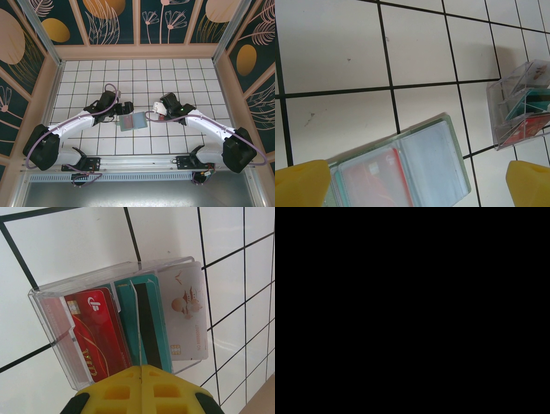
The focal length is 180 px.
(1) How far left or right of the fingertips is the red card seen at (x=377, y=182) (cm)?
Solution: Left: 3.8 cm
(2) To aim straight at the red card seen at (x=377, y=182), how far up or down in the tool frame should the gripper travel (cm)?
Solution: Down: 7.4 cm
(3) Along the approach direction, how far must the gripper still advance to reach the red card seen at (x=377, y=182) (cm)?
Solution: 5.3 cm
